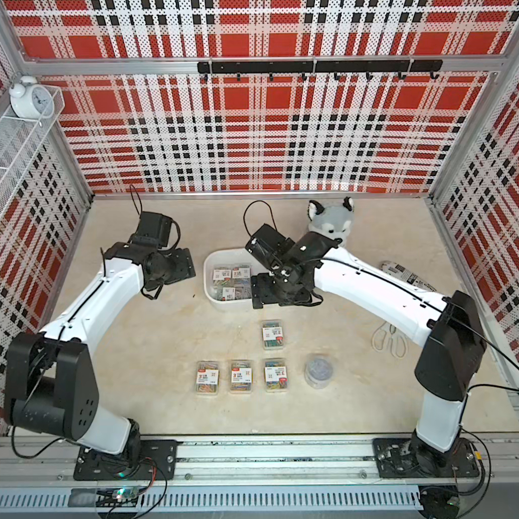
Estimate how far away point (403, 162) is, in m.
1.193
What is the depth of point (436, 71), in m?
0.915
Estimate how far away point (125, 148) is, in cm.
113.8
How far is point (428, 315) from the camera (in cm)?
47.7
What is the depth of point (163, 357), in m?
0.888
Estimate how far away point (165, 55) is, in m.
0.908
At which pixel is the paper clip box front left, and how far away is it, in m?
(241, 371), 0.846 m
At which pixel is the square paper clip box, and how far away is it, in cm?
(275, 372), 84.4 cm
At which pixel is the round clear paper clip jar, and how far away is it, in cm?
(318, 371), 84.2 cm
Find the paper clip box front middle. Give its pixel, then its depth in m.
(208, 371), 0.848 m
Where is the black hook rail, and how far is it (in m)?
(336, 68), 0.907 m
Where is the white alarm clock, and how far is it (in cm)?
(29, 99), 81.0 cm
